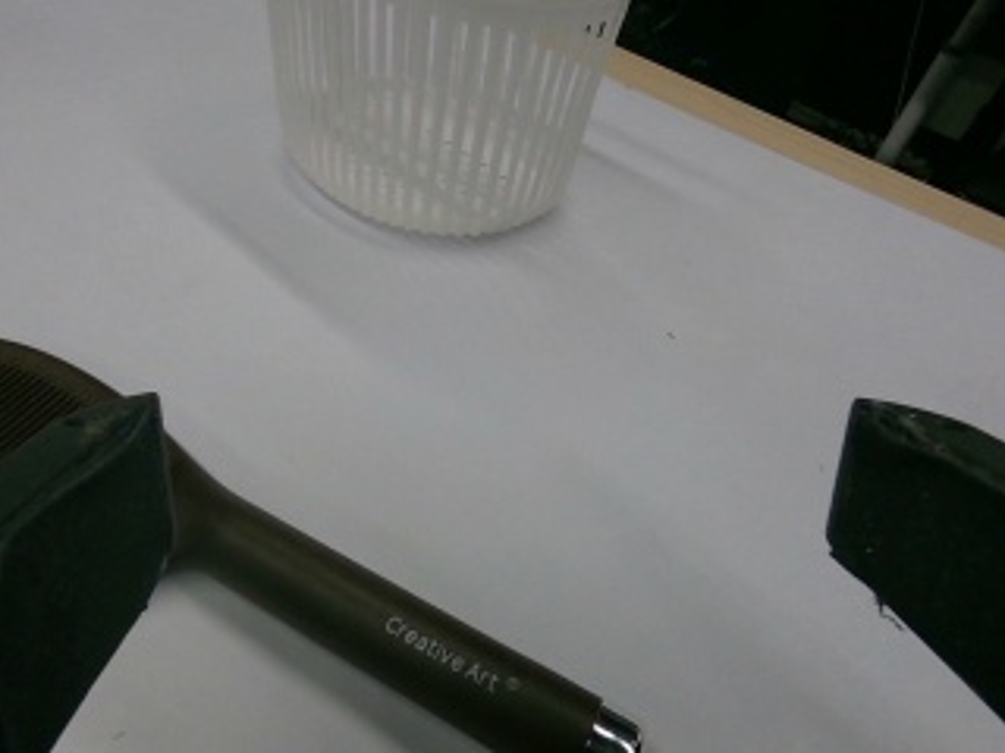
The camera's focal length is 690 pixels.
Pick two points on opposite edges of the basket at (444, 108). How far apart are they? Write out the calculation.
True size ≈ 11.5 cm
Edge pixels: (281, 119), (585, 119)
Size in pixels = 585 - 281 = 304 px
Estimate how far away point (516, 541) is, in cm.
17.6
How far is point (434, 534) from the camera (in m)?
0.17
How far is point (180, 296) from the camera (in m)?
0.23
